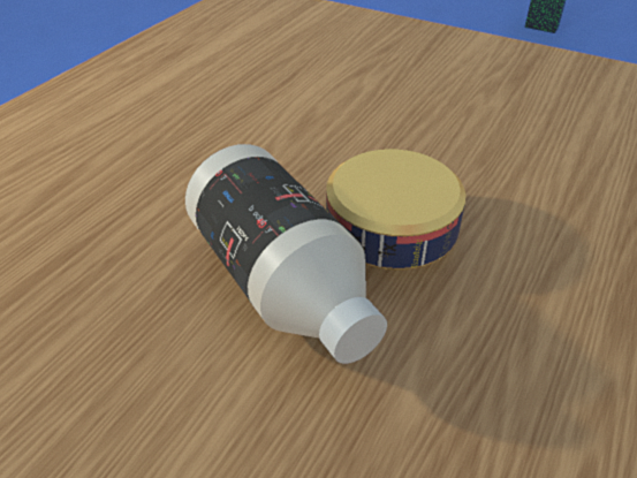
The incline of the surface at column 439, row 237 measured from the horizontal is 90°.
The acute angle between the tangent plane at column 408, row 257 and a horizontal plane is 90°.
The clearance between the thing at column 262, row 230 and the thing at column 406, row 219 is 11 millimetres.
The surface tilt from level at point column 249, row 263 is 61°.
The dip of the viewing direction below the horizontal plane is 42°.
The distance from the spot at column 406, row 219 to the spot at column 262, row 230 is 89 millimetres.
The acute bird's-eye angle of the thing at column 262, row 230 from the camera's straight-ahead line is 32°.
